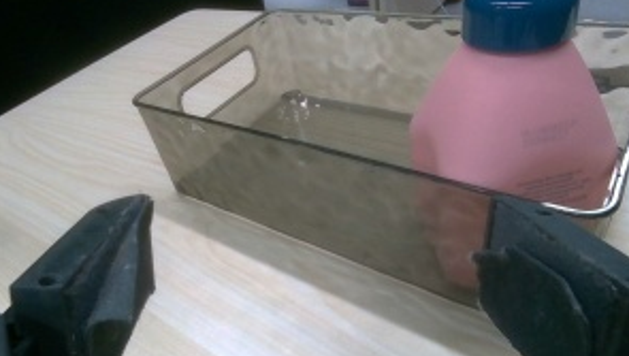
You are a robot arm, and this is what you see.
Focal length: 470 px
Measured from the camera, pixel 389,167 is 195 millimeters away.
Along the camera's viewing axis, pixel 192,1 is 1423 millimeters out.
Pixel 619,303 appears at a camera distance of 68 millimeters.
From the camera's viewpoint, the closer of pixel 355,20 and pixel 323,233 is pixel 323,233.
